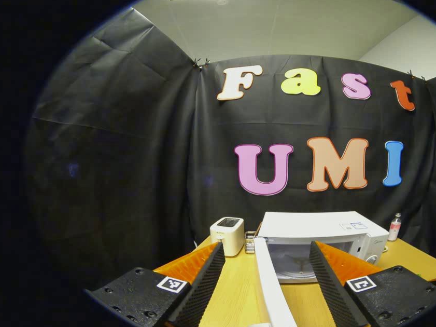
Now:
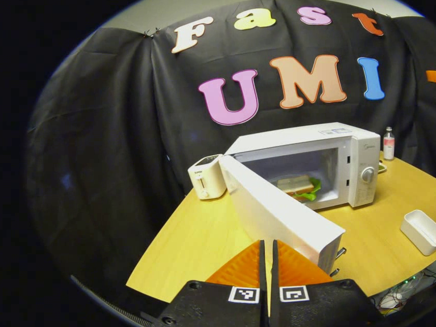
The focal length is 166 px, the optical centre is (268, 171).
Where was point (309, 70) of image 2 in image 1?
[340, 155]
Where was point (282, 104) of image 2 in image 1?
[309, 186]
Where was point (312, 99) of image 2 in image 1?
[336, 185]
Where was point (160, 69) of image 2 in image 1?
[201, 112]
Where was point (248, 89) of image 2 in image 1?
[281, 164]
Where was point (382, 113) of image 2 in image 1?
[395, 199]
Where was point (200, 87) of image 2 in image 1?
[237, 149]
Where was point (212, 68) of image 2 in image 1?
[252, 131]
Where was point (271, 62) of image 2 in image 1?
[308, 141]
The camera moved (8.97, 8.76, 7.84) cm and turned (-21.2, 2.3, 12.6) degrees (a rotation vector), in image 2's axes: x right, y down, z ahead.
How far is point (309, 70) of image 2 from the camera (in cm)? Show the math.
Match in image 1: (340, 155)
Lens distortion: too large to triangulate
Depth by eye ~ 66.1 cm
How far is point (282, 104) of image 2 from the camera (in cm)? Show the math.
Match in image 1: (309, 186)
Lens distortion: too large to triangulate
Depth by eye ~ 74.6 cm
